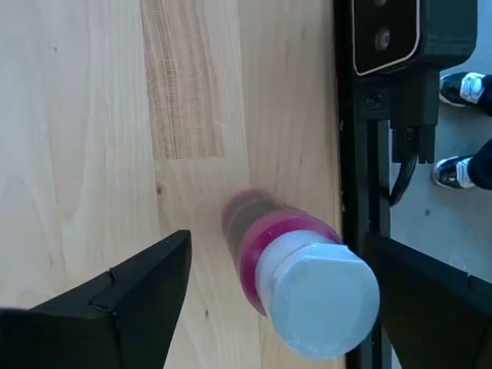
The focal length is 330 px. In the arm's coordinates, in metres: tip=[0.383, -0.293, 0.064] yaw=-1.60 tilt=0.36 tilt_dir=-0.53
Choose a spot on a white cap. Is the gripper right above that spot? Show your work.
White cap: at (316, 281)
Going straight down, the gripper lands at: (275, 245)
Gap right in the picture ≈ 0.000 m
Gap up in the picture ≈ -0.002 m
Picture right, in the arm's axes = (cos(yaw), sin(yaw)) = (cos(-1.60), sin(-1.60)) = (-0.029, -1.000)
Picture up, in the arm's axes = (-sin(yaw), cos(yaw)) = (1.000, -0.029)
Move = gap right × picture right + gap up × picture up = 0.000 × (-0.029, -1.000) + (-0.002) × (1.000, -0.029) = (-0.002, 0.000) m
New position = tip + move = (0.383, -0.293) + (-0.002, 0.000) = (0.381, -0.293) m
Length of the move = √((-0.002)² + 0.000²) = 0.002 m
Lined up (within 0.02 m)? 0.002 < 0.02, so yes
